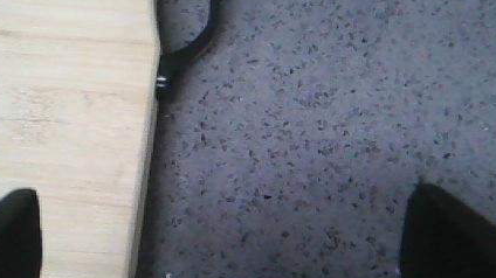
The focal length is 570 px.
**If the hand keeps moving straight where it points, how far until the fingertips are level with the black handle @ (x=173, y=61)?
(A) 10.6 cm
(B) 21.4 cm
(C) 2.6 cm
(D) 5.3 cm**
A

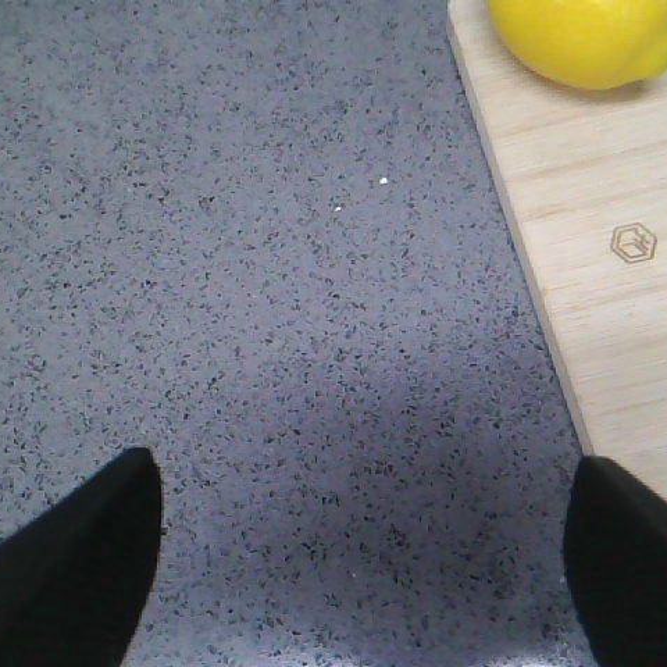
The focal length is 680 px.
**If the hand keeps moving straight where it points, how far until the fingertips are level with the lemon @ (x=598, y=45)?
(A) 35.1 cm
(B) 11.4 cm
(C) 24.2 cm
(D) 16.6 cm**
D

